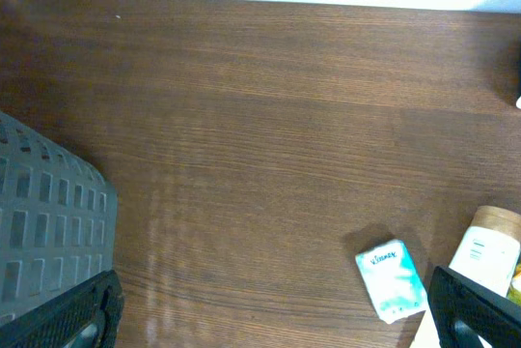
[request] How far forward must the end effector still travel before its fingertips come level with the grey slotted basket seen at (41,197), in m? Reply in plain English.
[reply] Along where the gripper points, the separation between its tips and the grey slotted basket seen at (41,197) is 0.153 m.
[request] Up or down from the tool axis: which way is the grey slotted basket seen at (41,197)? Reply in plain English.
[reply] In the gripper frame, the vertical direction toward the grey slotted basket seen at (41,197) is down.
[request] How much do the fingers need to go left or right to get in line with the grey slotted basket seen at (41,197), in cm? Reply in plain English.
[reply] Taken left-right from the claw, the grey slotted basket seen at (41,197) is located 19.7 cm to the left.
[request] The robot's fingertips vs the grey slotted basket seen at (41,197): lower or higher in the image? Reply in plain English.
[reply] The robot's fingertips are lower in the image.
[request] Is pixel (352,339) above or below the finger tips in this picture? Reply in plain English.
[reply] Pixel (352,339) appears below the finger tips in the picture.
